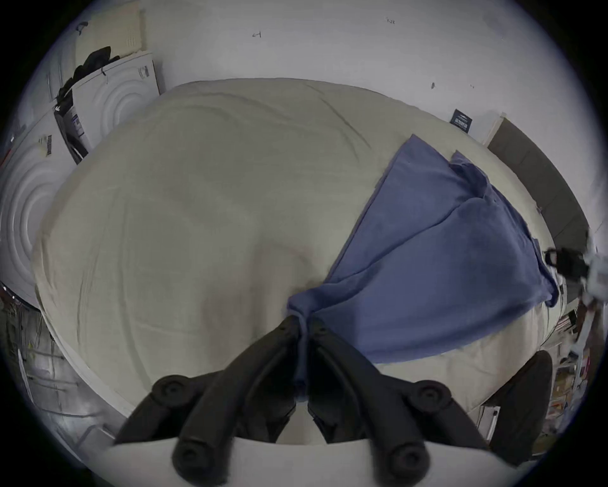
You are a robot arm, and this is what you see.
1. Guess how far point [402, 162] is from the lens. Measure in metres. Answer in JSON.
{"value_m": 0.233}
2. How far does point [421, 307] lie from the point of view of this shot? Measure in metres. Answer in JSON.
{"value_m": 0.150}
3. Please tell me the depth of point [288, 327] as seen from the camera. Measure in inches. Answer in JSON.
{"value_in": 3.7}
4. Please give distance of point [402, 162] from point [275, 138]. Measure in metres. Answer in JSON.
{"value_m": 0.196}
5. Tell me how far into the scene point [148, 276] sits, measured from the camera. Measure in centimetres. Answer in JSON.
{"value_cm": 12.2}
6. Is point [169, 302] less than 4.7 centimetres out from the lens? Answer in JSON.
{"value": false}
